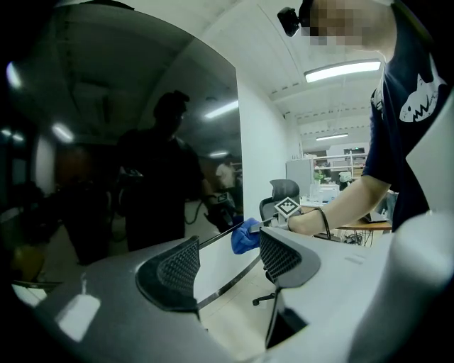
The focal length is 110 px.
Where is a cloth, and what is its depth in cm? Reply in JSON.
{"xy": [244, 238], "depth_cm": 32.3}
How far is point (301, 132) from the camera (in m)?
3.513
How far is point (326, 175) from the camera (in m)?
3.256
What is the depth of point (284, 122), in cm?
235.7
